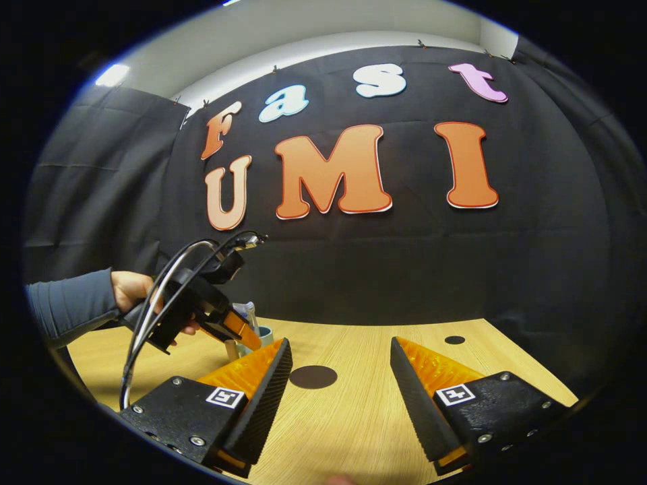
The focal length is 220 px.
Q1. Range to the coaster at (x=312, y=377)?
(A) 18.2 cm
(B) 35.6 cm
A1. B

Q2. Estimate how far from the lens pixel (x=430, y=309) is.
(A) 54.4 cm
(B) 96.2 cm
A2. A

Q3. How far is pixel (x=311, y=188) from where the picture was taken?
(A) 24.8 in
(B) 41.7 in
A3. A

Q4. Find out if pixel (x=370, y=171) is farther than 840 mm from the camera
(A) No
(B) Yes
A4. A

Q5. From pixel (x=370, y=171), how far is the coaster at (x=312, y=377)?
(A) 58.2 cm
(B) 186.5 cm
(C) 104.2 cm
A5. A

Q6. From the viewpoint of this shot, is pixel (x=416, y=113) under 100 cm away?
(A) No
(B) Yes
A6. B

